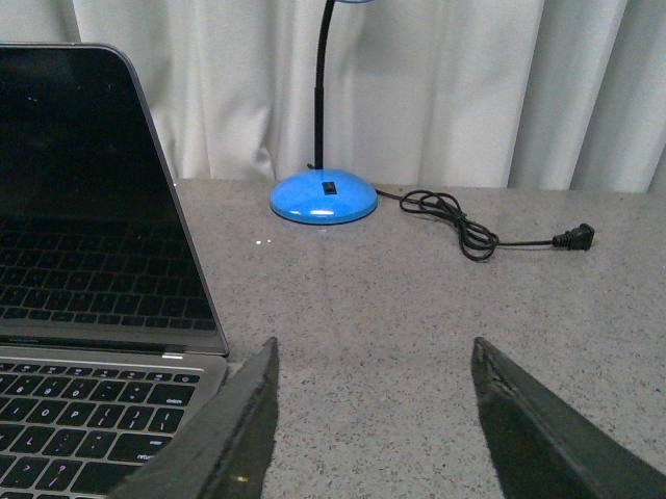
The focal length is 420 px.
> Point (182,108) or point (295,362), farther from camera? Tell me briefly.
Point (182,108) is farther.
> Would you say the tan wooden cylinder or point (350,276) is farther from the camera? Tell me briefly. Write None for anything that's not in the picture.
None
